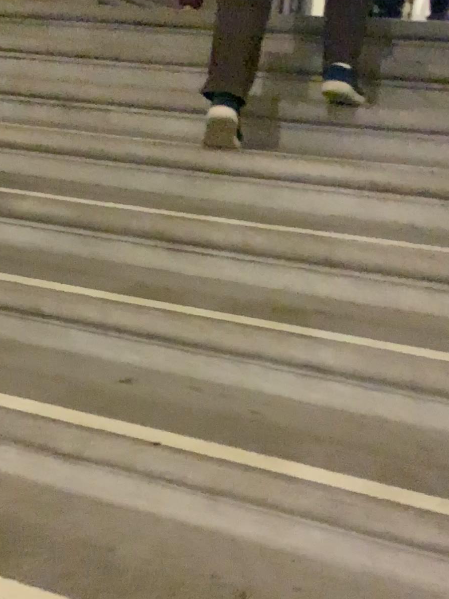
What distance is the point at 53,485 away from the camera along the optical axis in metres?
1.52

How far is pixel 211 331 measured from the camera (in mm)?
1682

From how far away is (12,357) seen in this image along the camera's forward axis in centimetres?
174

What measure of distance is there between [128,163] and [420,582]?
4.74 feet

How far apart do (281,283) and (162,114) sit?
2.99ft

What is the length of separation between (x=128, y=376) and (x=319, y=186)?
2.72 ft

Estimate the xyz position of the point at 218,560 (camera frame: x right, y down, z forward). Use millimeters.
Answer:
(-12, 439, 1356)

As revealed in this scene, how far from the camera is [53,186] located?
2.24 metres

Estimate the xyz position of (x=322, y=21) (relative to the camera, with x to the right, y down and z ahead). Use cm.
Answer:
(31, -86, 243)

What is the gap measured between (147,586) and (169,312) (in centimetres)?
60

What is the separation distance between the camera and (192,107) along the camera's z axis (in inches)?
101

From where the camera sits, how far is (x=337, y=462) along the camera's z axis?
1.42 meters

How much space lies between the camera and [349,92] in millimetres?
2358

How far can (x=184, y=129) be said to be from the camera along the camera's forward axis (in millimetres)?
2447

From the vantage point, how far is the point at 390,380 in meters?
1.62

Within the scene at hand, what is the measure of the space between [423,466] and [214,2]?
1.34m

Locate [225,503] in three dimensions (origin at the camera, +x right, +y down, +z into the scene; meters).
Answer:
(0.00, 0.36, 1.43)
